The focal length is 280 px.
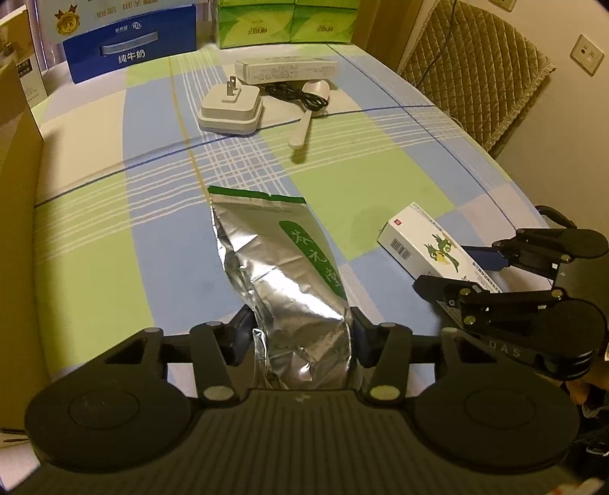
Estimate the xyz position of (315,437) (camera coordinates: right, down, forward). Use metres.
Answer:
(0.003, 0.038, 0.046)

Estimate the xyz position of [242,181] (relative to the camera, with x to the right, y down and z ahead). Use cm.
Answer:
(-5.3, -5.4, 24.3)

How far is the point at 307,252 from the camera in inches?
5.65

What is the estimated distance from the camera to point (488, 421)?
0.042 m

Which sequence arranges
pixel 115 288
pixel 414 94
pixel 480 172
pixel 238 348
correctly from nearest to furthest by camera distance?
1. pixel 238 348
2. pixel 115 288
3. pixel 480 172
4. pixel 414 94

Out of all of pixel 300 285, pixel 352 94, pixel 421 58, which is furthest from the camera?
pixel 421 58

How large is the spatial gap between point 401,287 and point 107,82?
48.3 cm

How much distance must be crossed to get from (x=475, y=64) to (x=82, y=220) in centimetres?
94.1

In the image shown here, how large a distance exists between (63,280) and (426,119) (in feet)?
1.542

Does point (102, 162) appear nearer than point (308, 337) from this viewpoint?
No

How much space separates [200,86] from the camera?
317mm

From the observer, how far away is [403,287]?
0.209 meters

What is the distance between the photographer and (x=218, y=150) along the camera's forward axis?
0.853ft

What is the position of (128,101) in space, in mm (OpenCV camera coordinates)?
(-229, -186, 288)

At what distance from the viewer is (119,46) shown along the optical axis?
29.9cm

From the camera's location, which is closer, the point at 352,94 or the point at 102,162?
the point at 102,162

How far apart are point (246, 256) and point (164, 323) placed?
0.279 feet

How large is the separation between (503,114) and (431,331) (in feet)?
2.395

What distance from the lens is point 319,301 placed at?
0.415ft

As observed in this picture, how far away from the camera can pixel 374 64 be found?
0.436 metres

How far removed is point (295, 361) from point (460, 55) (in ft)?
3.004

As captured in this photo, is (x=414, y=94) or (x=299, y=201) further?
(x=414, y=94)

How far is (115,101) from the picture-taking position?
28.5cm
